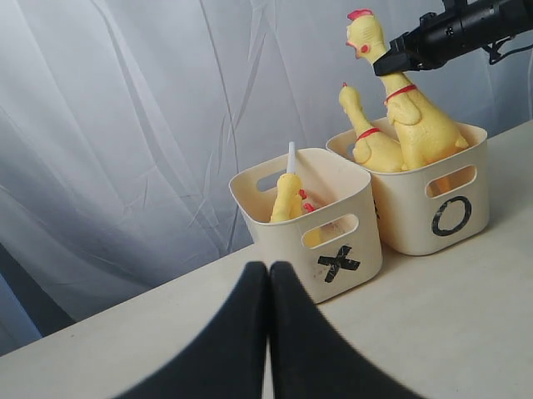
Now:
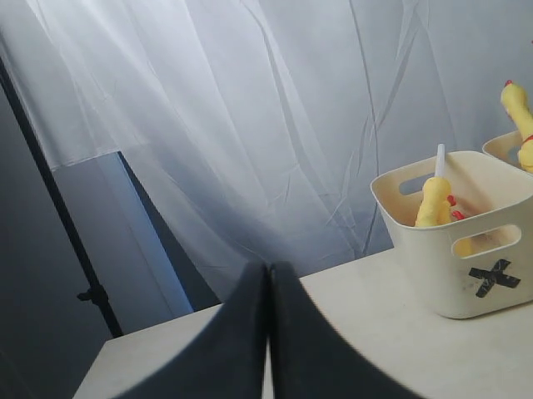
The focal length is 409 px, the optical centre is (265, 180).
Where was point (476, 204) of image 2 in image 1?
[323, 196]
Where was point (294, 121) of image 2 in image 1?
[148, 120]
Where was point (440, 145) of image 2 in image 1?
[291, 143]
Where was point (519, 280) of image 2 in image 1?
[359, 263]
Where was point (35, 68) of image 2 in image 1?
out of view
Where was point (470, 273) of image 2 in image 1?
[319, 261]
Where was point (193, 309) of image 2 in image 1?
[42, 334]
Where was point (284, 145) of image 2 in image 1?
[139, 146]
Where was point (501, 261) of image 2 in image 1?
[344, 247]
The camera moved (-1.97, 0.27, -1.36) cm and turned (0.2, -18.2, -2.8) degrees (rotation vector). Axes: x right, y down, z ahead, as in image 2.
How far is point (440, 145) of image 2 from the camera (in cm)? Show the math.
In image 1: (291, 143)
Lens distortion: small
Corrected for the turn = (291, 143) rotated by (-0.2, 18.2, 2.8) degrees = (431, 146)
Shift in x = 431 - 440 = -9 px, too small to triangulate
Estimated depth ~ 71.5 cm
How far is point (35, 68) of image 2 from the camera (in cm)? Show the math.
In image 1: out of view, so can't triangulate
Estimated depth ~ 85.7 cm
